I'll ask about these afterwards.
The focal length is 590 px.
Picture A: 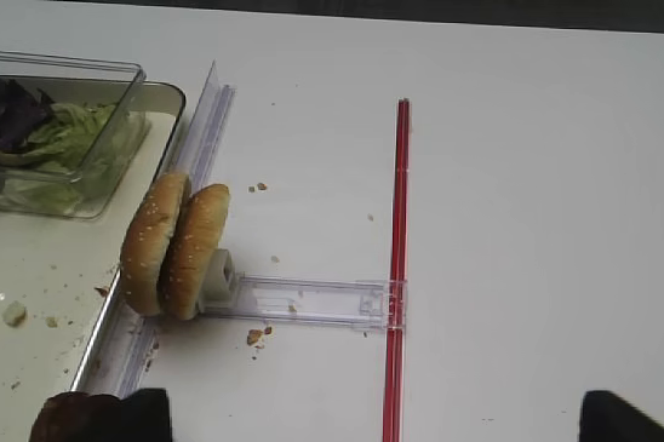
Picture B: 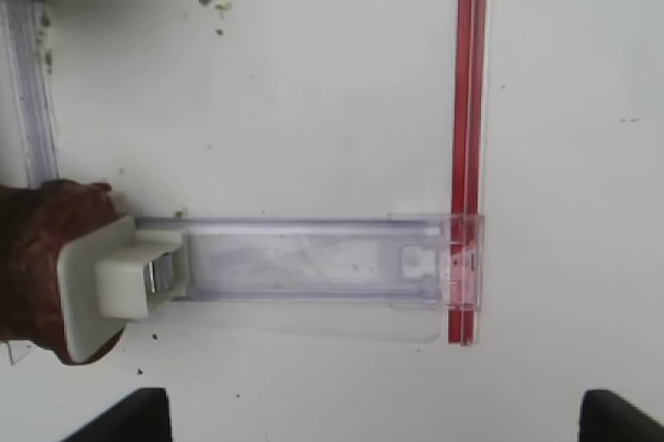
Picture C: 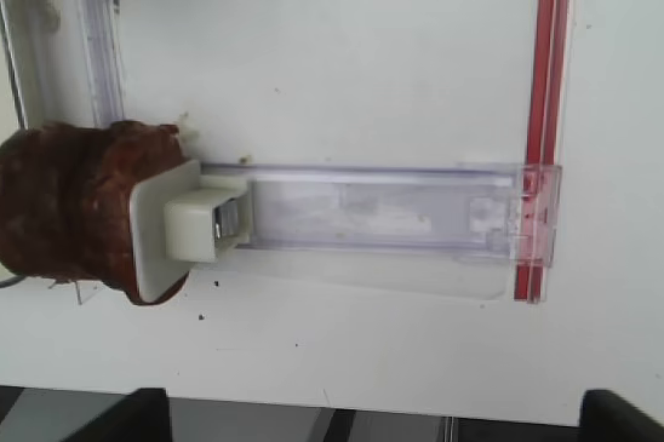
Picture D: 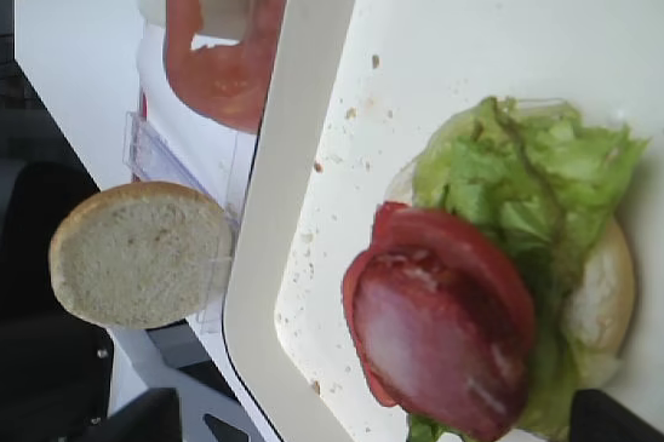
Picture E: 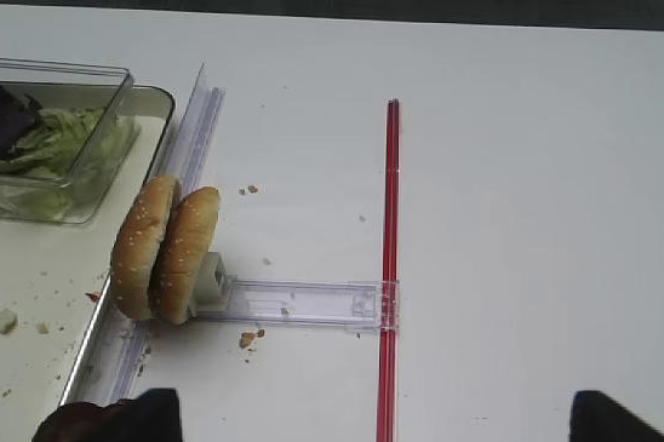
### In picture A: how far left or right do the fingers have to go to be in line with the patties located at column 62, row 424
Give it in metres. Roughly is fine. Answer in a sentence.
The left-right offset of the patties located at column 62, row 424 with respect to the end effector is 0.15 metres to the left.

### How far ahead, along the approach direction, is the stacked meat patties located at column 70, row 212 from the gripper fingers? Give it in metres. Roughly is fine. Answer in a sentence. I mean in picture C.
Depth-wise, along the approach, the stacked meat patties located at column 70, row 212 lies in front of the fingers by 0.08 metres.

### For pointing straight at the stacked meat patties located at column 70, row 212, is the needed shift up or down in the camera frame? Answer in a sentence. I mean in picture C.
For the jaws to point directly at the stacked meat patties located at column 70, row 212, the camera frame direction is up.

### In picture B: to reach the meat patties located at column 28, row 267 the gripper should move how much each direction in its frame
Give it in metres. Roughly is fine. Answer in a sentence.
The TCP reaches the meat patties located at column 28, row 267 after a tool-frame translation of 0.10 metres to the left, 0.01 metres up and 0.07 metres forward.

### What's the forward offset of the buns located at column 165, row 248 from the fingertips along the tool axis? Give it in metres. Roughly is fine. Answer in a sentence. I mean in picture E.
Measured along the approach axis, the fingertips are short of the buns located at column 165, row 248 by 0.22 metres.

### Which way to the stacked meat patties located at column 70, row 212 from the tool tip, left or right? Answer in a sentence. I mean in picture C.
With the gripper as reference, the stacked meat patties located at column 70, row 212 sits to the left.

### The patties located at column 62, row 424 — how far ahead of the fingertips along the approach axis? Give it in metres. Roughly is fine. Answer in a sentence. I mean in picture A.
The axial distance from the jaws to the patties located at column 62, row 424 is 0.15 metres.

